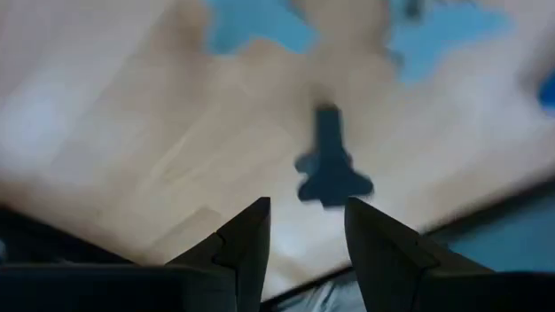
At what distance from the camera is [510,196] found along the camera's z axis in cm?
21.2

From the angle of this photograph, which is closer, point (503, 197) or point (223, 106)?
point (223, 106)

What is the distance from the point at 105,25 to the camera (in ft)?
0.443

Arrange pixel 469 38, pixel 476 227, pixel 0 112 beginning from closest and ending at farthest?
pixel 469 38
pixel 0 112
pixel 476 227

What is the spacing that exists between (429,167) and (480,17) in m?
0.094

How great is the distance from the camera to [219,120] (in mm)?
168

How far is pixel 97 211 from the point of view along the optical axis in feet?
0.704

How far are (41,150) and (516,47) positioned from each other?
27.6 cm

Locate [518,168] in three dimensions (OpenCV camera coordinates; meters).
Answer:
(0.166, 0.009, 0.194)

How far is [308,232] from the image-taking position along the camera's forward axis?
0.768 ft

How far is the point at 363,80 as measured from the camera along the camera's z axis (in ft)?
0.503

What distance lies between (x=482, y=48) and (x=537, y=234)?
193 millimetres

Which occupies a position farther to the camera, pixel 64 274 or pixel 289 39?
pixel 289 39

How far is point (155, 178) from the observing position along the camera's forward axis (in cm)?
19.5

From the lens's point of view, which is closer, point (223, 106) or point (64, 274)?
point (64, 274)

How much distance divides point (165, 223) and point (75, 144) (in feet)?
0.280

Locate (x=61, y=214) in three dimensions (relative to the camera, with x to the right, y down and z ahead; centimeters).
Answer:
(-16.3, 4.4, 21.6)

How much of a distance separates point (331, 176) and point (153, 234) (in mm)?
160

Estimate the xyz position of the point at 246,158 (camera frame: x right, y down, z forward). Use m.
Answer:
(-0.020, 0.001, 0.185)

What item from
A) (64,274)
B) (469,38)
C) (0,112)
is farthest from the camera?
(0,112)

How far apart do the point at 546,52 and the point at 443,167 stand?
81 millimetres

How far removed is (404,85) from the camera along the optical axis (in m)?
0.155

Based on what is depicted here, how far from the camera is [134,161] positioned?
0.609 feet
